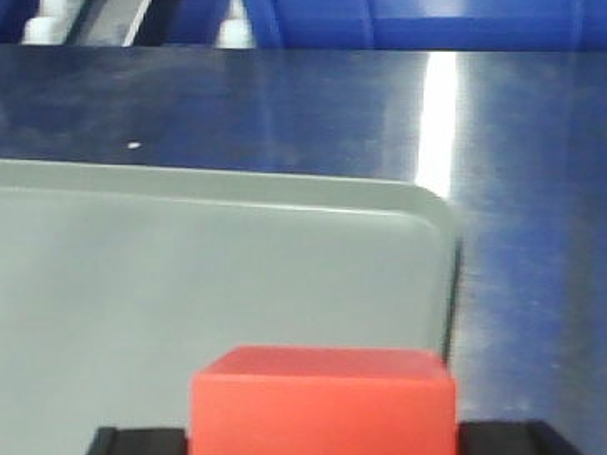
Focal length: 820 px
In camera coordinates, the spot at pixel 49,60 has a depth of 0.615m.
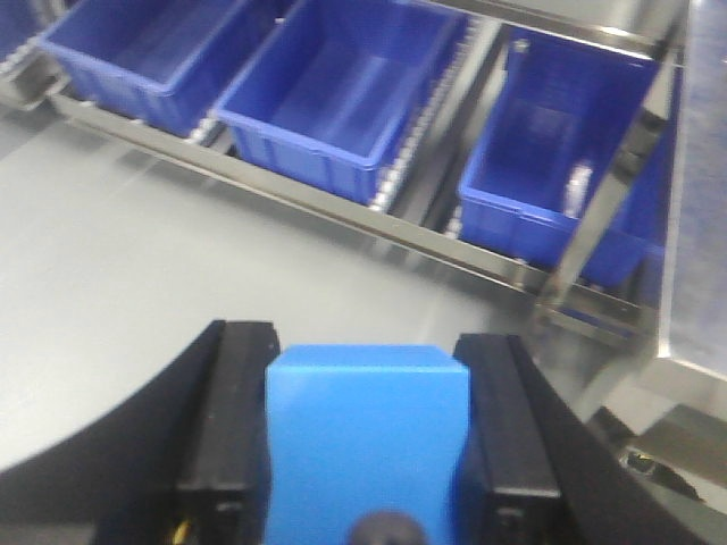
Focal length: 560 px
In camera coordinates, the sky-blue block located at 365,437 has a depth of 0.097m.
